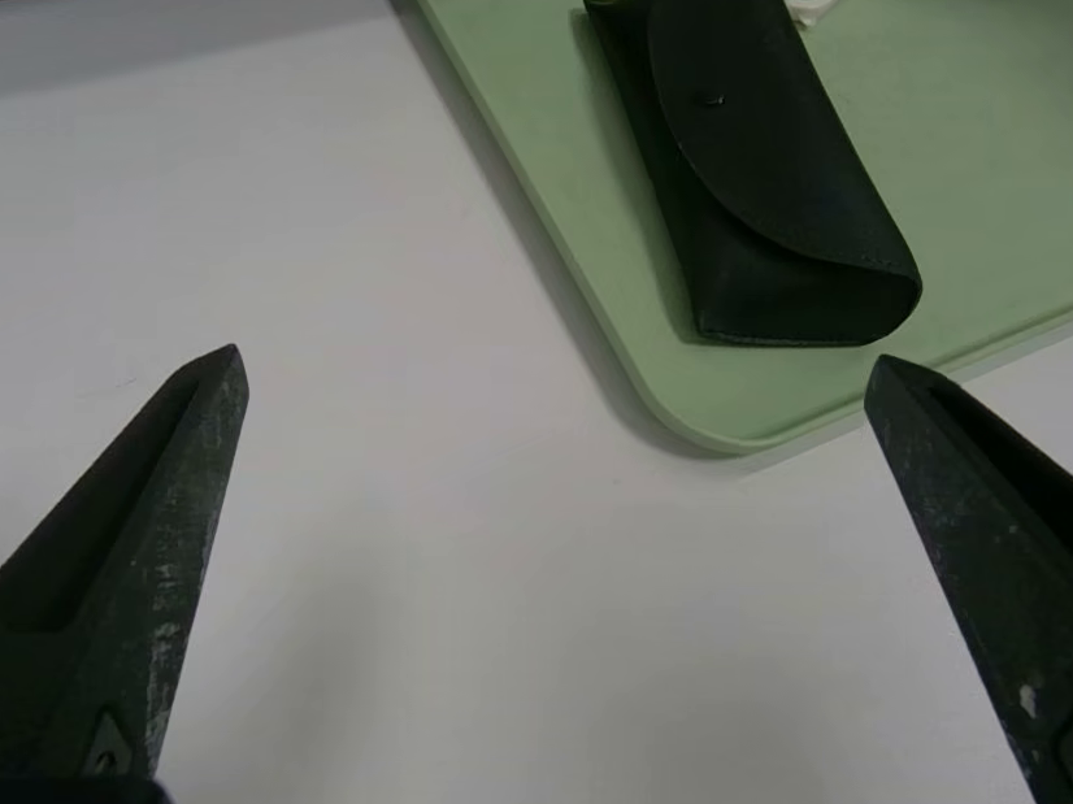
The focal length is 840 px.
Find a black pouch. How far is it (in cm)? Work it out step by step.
Pixel: (798, 269)
Opposite edges: (658, 202), (836, 117)
Apparent span = √((836 − 658)² + (202 − 117)²) = 197 px
Actual span ≈ 6.7 cm
Distance from the camera = focal length × actual span ÷ apparent span = 840 × 6.7 ÷ 197 = 28.6 cm
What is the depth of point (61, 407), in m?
0.24
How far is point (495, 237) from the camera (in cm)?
29.6
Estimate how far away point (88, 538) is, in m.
0.08
